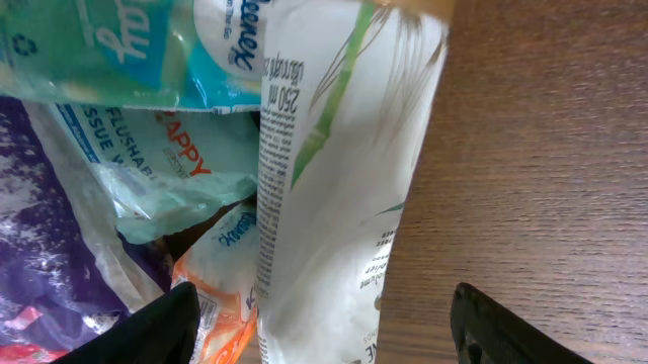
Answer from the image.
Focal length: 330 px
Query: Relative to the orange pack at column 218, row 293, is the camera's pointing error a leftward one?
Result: no
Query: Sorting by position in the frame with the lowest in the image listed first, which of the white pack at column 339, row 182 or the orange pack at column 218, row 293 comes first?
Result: the orange pack
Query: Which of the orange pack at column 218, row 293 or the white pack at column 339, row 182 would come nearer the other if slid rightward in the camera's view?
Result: the orange pack
